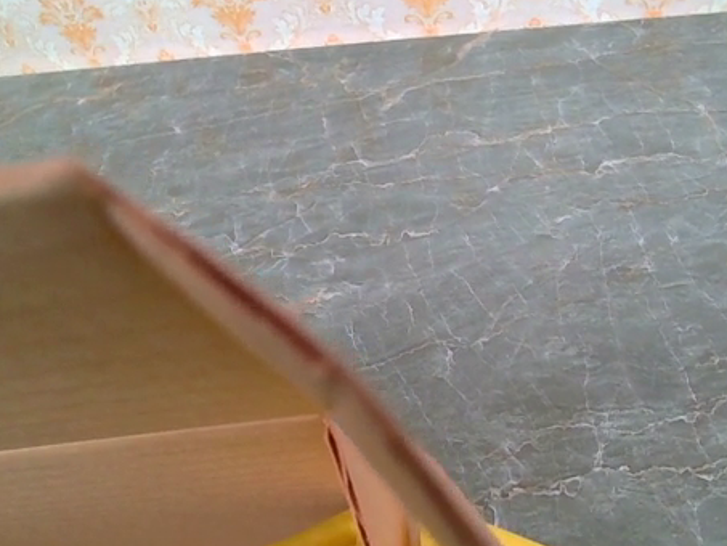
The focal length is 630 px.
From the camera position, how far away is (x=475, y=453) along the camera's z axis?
0.193 meters

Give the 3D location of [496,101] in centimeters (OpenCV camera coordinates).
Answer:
(7.3, -9.4, 34.4)

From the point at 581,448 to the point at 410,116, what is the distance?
223 mm

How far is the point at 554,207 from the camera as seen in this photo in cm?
26.9

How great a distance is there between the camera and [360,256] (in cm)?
27.6

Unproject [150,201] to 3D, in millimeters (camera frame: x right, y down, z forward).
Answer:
(-115, -38, 351)

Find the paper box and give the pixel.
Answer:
(68, 339)

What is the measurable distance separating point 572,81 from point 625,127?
0.056 m

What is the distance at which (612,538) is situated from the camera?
6.45 inches

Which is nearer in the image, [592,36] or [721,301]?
[721,301]

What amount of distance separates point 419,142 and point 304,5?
17.8 centimetres

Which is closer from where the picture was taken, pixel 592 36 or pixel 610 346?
pixel 610 346

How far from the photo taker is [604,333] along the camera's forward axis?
0.705 feet

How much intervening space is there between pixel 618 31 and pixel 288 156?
21.3 centimetres

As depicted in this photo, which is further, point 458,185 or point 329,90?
point 329,90

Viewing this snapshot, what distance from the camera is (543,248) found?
0.829 ft

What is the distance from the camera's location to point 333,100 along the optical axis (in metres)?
0.388

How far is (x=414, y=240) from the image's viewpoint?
27.5cm
